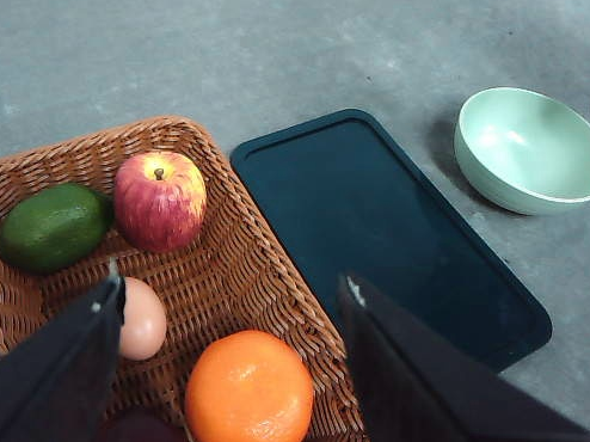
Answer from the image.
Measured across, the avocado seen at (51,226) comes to 5.7 cm.
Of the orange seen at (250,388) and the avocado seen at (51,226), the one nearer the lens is the orange.
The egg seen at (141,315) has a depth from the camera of 36.0 cm.
